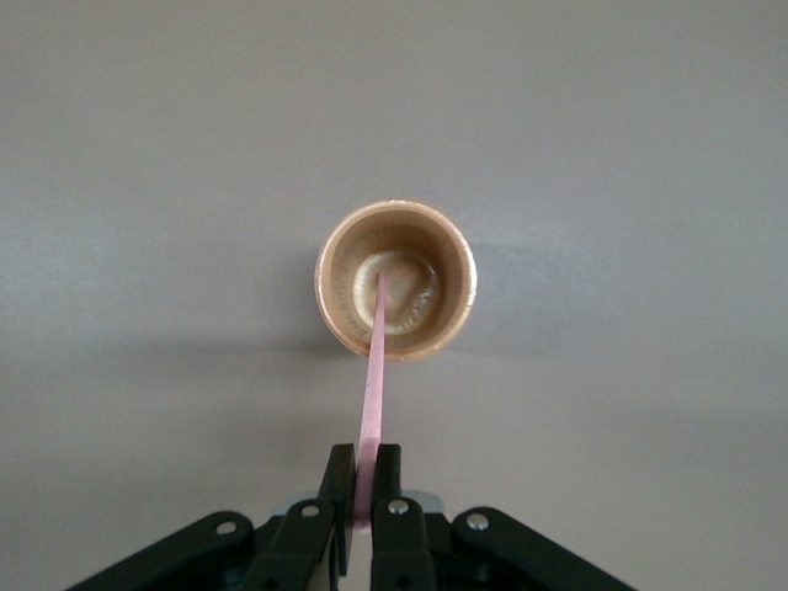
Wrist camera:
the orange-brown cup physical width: 8.0 centimeters.
